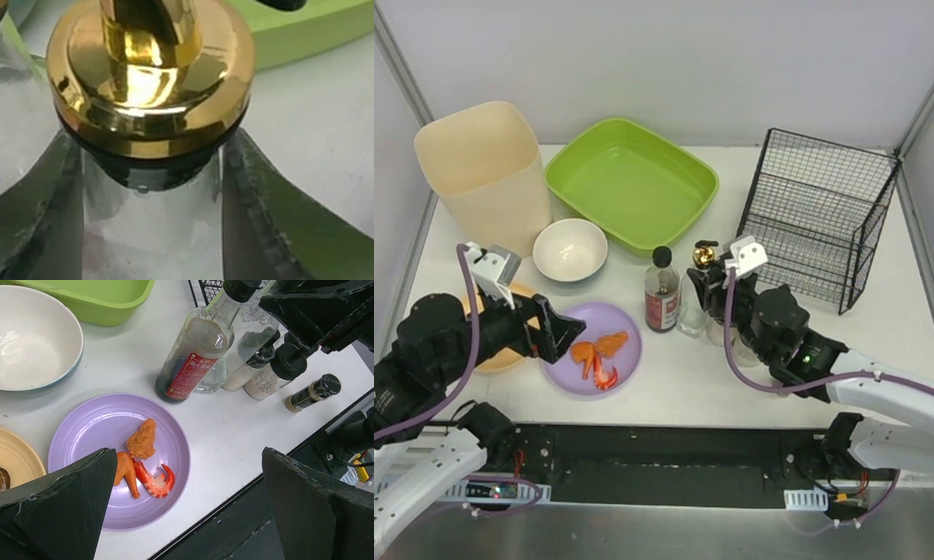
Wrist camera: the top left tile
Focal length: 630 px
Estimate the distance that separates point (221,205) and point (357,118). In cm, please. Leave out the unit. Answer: 28.9
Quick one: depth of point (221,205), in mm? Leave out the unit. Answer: 140
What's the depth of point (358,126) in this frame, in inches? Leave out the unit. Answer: 16.0
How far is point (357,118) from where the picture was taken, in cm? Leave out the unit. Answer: 40.9
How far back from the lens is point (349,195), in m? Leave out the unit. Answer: 0.382
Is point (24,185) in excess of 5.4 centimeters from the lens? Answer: yep
